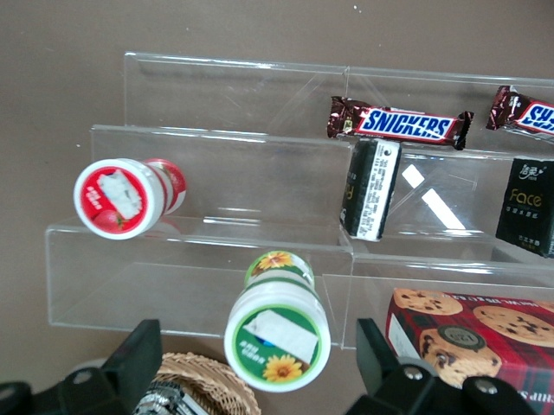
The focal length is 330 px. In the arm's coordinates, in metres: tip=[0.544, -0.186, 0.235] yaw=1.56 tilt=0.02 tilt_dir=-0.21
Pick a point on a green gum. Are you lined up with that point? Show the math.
Green gum: pixel (278, 333)
Where the gripper would land: (261, 311)
Error right in the picture ≈ 0.008 m
Error up in the picture ≈ -0.012 m
Picture right, in the arm's axes = (cos(yaw), sin(yaw)) = (cos(1.56), sin(1.56)) = (0.011, 1.000)
Picture up, in the arm's axes = (-sin(yaw), cos(yaw)) = (-1.000, 0.011)
Move = error right * picture right + error up * picture up = 0.008 * (0.011, 1.000) + (-0.012) * (-1.000, 0.011) = (0.012, 0.008) m
Target = tip + move = (0.544, -0.186) + (0.012, 0.008) = (0.556, -0.178) m
Length of the move = sqrt(0.012^2 + 0.008^2) = 0.014 m
Lined up (within 0.02 m)? 0.014 < 0.02, so yes
